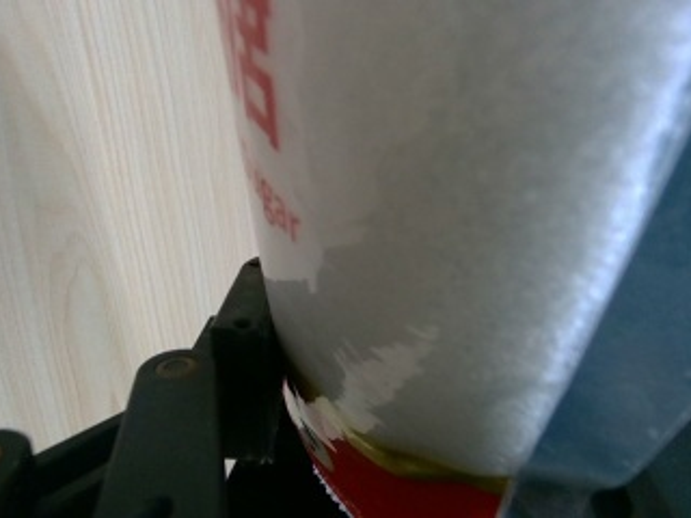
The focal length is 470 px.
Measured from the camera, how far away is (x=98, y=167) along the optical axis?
220 millimetres

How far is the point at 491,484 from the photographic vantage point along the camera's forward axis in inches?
2.64

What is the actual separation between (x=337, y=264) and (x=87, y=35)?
0.223 meters

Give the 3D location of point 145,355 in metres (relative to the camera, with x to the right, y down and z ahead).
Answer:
(-0.110, 0.053, 0.256)

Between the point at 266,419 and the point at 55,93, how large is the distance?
185mm

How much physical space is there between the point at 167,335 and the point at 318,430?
22.6 centimetres

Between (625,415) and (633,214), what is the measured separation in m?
0.026

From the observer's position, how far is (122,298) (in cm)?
23.7

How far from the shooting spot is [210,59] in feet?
1.145

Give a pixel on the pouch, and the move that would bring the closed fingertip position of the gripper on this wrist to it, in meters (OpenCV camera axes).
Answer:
[484,216], offset (0.007, -0.010, -0.068)

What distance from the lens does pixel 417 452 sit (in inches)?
2.70

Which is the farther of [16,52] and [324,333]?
[16,52]

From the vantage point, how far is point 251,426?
8.0cm

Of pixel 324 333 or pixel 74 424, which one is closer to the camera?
pixel 324 333

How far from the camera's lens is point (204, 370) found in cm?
7.1

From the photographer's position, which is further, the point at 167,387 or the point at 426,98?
the point at 167,387

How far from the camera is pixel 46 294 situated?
0.187m

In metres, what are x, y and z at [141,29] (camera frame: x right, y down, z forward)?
(-0.114, -0.129, 0.258)
